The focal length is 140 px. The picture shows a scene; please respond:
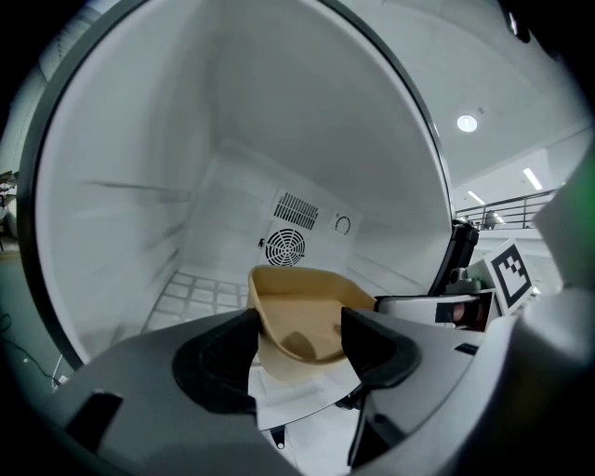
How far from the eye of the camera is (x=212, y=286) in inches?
7.78

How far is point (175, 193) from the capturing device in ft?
0.348

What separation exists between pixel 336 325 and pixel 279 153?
0.233m

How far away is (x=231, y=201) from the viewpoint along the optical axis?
209mm

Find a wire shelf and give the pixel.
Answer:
(201,296)

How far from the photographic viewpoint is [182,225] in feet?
0.523

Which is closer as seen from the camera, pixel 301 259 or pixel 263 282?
pixel 263 282

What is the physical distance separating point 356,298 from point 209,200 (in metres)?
0.248

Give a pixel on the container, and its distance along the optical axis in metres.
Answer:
(303, 315), 0.133 metres

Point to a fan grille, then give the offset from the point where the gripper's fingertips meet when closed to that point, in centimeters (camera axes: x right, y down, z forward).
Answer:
(285, 246), offset (-3.4, -4.0, 14.9)

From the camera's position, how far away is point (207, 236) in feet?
0.676

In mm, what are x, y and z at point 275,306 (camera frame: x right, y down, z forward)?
(-24, 66, 130)

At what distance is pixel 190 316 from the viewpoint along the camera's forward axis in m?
0.124

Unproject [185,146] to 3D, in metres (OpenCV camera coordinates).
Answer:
(-0.096, -0.078, 0.086)

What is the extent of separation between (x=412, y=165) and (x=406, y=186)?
0.042m

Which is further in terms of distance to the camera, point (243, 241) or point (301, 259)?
point (301, 259)

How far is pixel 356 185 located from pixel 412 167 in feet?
0.331

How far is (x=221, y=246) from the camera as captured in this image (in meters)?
0.222

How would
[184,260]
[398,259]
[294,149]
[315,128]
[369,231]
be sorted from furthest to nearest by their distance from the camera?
[369,231] → [398,259] → [184,260] → [294,149] → [315,128]

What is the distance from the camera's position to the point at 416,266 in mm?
213
